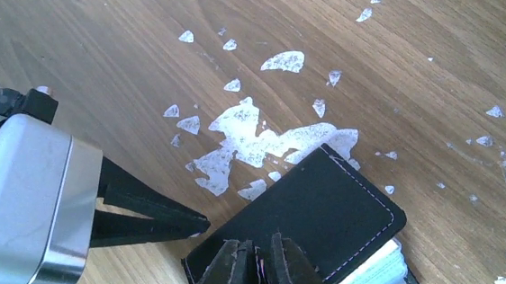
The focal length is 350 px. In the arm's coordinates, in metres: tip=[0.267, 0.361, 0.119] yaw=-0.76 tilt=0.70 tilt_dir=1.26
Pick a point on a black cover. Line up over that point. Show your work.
Black cover: at (323, 207)
Where the gripper would land: (310, 232)
Gap right in the picture: about 0.006 m
Gap up in the picture: about 0.011 m
Picture right, in the arm's axes = (cos(yaw), sin(yaw)) = (cos(-0.76), sin(-0.76)) = (0.725, -0.689)
Picture up, in the arm's axes = (-sin(yaw), cos(yaw)) = (0.689, 0.725)
Move = gap right * picture right + gap up * picture up = 0.006 * (0.725, -0.689) + 0.011 * (0.689, 0.725) = (0.012, 0.004) m
Target = tip + move = (0.267, 0.361) + (0.012, 0.004) = (0.279, 0.365) m
Length of the move = sqrt(0.012^2 + 0.004^2) = 0.013 m
Lined up before the move (within 0.02 m)? 0.013 < 0.02, so yes
